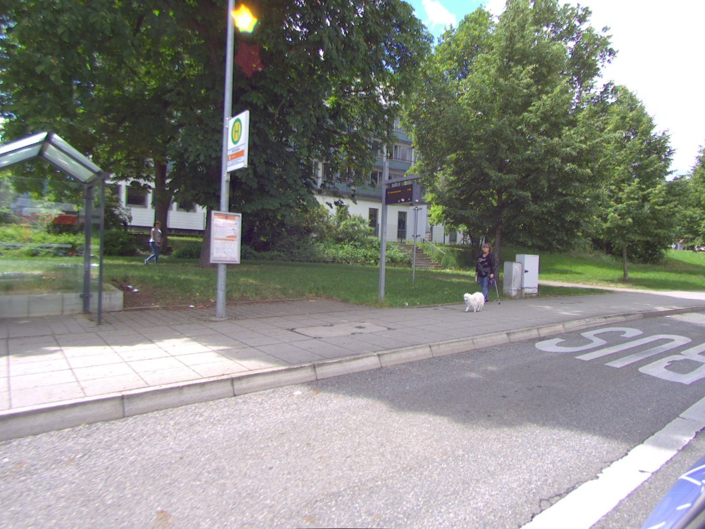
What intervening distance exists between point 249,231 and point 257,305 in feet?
59.3

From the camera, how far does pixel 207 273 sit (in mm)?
12081

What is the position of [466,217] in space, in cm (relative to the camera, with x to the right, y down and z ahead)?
(412, -165, 1593)

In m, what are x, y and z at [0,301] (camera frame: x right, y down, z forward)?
(-5.90, 0.59, 7.22)

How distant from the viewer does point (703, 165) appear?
86.8 ft

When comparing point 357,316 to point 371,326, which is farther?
point 357,316

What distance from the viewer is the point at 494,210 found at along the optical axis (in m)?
16.3

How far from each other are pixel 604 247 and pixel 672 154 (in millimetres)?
12315

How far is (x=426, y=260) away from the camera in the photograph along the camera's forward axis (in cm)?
2965

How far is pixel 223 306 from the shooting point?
9214mm

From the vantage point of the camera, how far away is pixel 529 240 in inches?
583

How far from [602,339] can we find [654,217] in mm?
15105

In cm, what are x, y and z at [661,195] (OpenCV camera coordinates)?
(1341, -288, 1929)

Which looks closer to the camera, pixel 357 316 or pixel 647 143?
pixel 357 316

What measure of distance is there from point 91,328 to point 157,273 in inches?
196

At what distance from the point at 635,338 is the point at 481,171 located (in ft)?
27.6

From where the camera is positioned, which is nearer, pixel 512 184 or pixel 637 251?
pixel 512 184

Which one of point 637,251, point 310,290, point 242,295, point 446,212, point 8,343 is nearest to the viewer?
point 8,343

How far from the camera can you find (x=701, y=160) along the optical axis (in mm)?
26927

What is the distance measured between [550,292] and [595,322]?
5300mm

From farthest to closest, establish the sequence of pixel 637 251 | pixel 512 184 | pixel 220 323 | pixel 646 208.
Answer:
pixel 637 251 > pixel 646 208 > pixel 512 184 > pixel 220 323

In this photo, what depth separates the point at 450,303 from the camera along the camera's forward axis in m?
11.2

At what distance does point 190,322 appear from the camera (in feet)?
23.7
